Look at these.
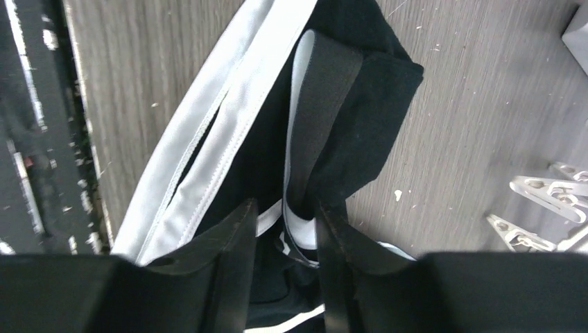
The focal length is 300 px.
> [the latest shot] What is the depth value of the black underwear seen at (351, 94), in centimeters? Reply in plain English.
Along the camera's viewing axis, the black underwear seen at (351, 94) is 13.5 cm out.
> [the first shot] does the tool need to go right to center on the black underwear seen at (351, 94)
Yep.
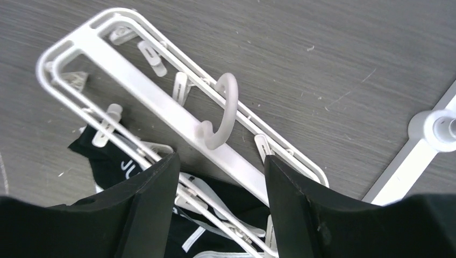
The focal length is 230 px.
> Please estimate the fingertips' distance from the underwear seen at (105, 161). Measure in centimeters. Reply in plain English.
From the fingertips, the distance to the underwear seen at (105, 161) comes to 19.5 cm.
